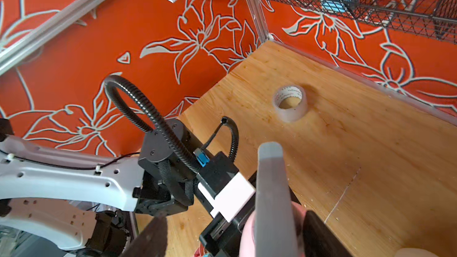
Question: By how much, and which way, is the grey-topped nozzle located at [271, 205] off to the side of the gripper, in cm? Use signs: + is right.
Answer: 1.5

